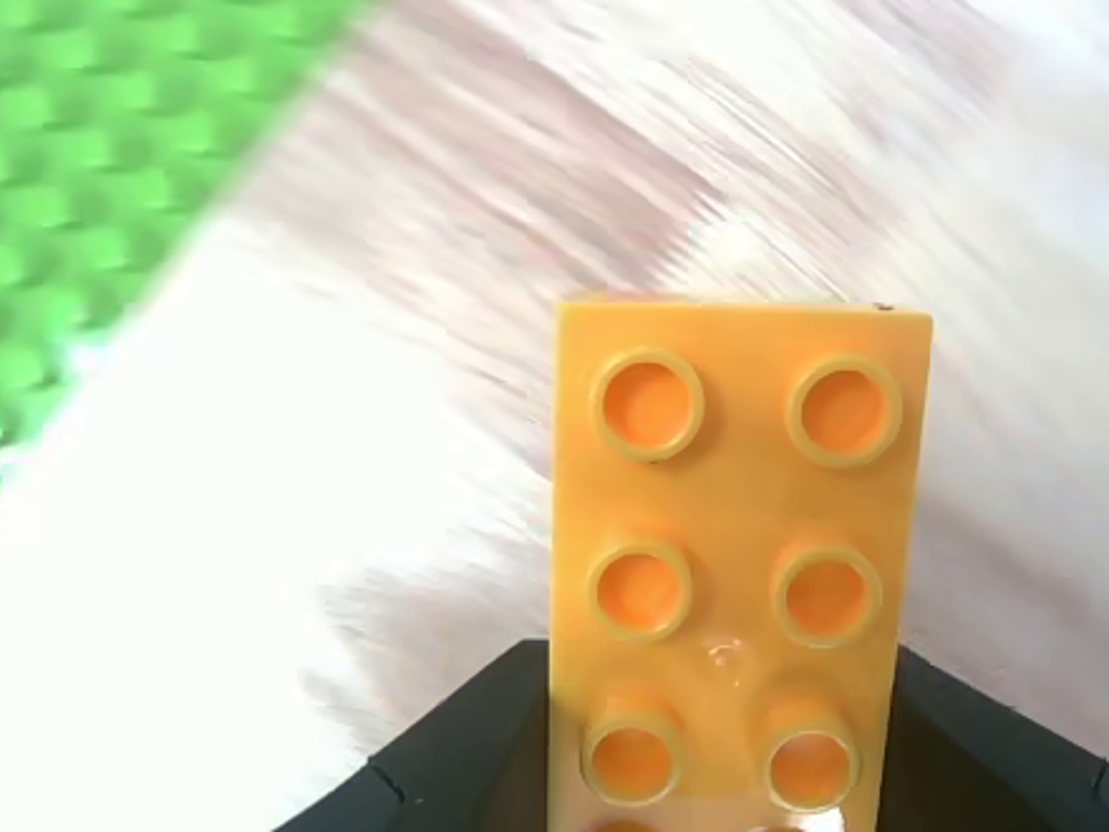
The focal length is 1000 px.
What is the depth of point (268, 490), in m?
0.225
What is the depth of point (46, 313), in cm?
22.4
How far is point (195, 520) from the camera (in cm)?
22.4
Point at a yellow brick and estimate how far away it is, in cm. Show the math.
Pixel: (727, 618)
Endpoints: (550, 625), (896, 636)
Apparent span = √((896 - 550)² + (636 - 625)²) = 346 px
Physical span ≈ 3.2 cm
Distance from the camera = focal length · physical span / apparent span = 1000 · 3.2 / 346 = 9.2 cm
